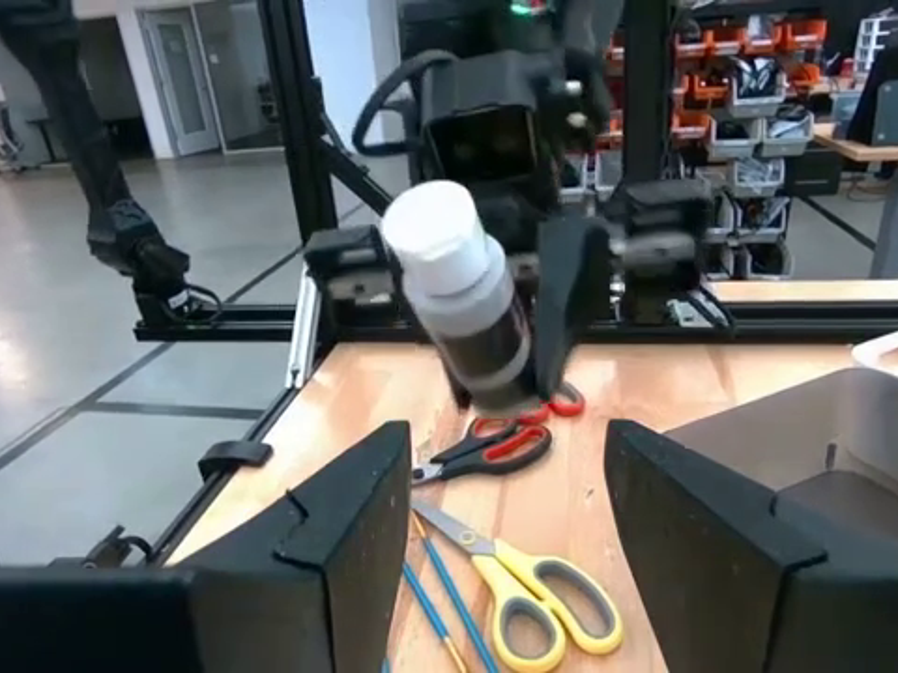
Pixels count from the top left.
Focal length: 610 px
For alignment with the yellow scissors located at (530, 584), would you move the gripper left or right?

right

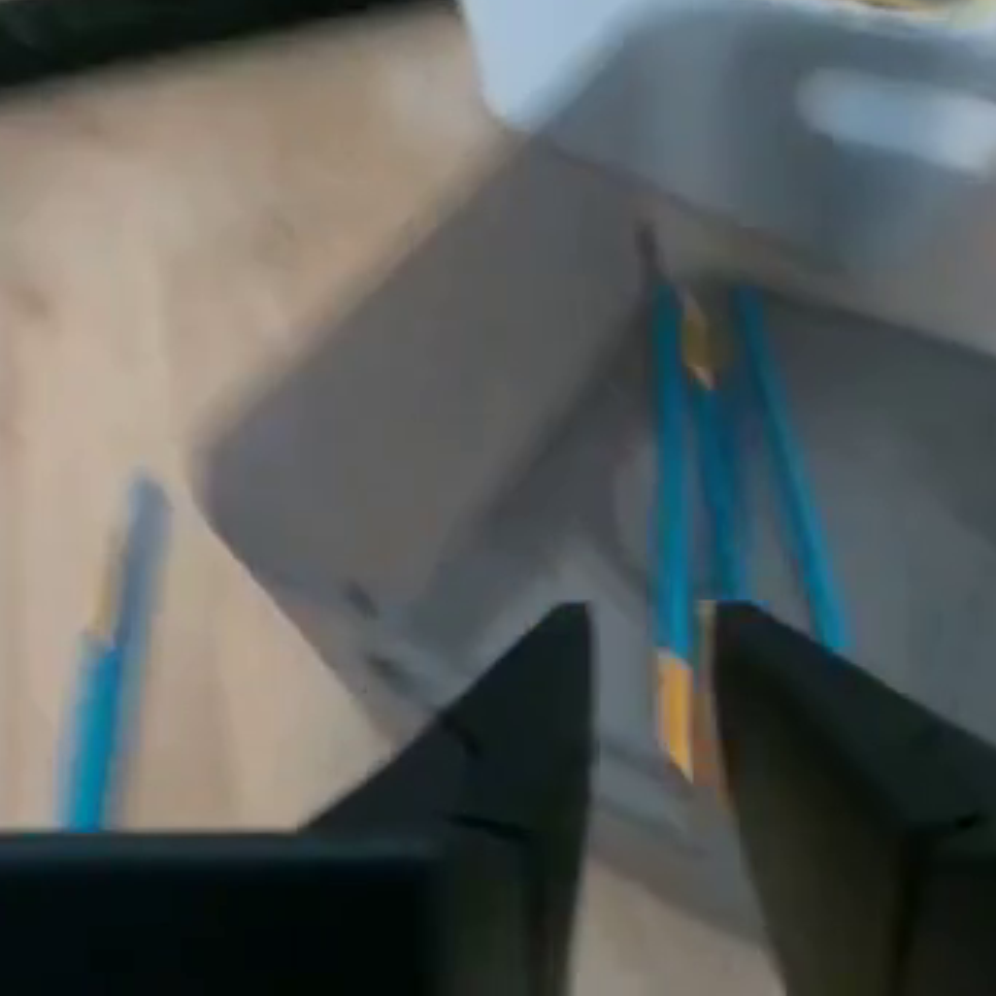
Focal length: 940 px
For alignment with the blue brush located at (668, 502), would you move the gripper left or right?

right

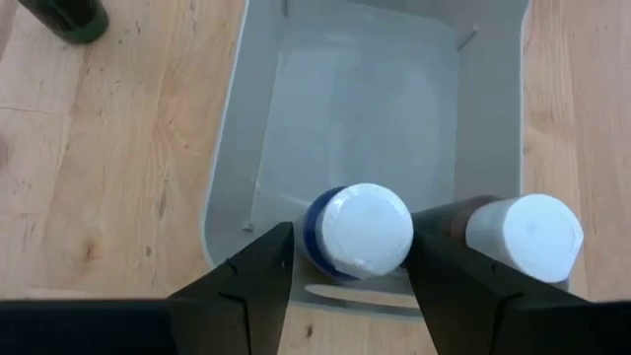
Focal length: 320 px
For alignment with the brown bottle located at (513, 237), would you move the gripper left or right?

right

